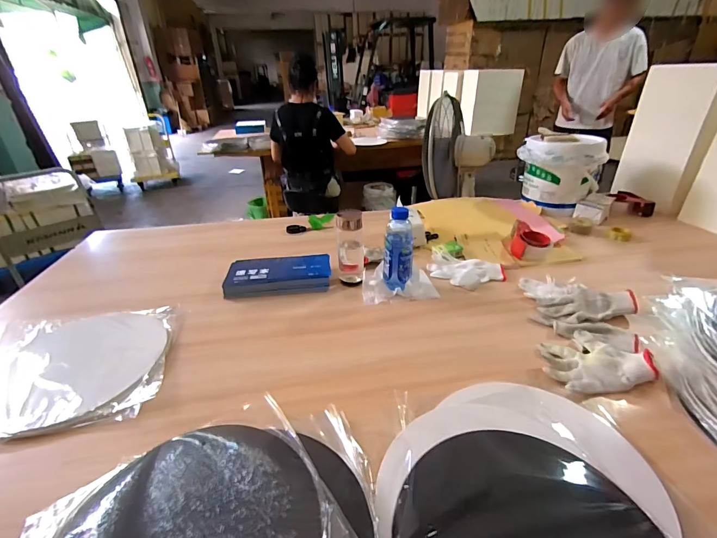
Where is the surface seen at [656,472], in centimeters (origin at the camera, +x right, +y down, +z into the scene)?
(38.7, 26.4, 46.1)

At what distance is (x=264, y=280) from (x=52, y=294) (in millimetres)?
629

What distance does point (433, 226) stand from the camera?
1.155 metres

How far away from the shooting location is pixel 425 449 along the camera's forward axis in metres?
0.498

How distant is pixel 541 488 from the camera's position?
455 mm

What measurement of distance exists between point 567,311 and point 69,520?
0.874 metres

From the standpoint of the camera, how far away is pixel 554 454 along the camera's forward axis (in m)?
0.485

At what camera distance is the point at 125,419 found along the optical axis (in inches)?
22.02

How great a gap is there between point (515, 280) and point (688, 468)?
19.36 inches

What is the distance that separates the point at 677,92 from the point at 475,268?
3.288 ft

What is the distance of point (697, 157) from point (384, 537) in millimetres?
1448

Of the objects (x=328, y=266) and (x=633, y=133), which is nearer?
(x=328, y=266)

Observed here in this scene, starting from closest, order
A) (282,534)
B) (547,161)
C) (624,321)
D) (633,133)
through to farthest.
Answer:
1. (282,534)
2. (624,321)
3. (547,161)
4. (633,133)

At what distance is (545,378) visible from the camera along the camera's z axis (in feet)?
2.026

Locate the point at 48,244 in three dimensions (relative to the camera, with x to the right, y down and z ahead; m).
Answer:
(-1.750, -0.137, 2.002)

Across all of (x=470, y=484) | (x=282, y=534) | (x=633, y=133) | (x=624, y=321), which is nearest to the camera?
(x=282, y=534)

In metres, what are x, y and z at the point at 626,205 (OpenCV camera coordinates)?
(0.957, -0.228, 1.263)

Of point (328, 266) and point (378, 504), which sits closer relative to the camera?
point (378, 504)

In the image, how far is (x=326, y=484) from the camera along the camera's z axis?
44.3 cm

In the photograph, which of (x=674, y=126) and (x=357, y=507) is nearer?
(x=357, y=507)

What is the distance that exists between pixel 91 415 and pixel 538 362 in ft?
2.499

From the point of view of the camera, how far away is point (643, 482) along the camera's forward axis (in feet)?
1.476

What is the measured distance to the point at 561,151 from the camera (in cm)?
114.8
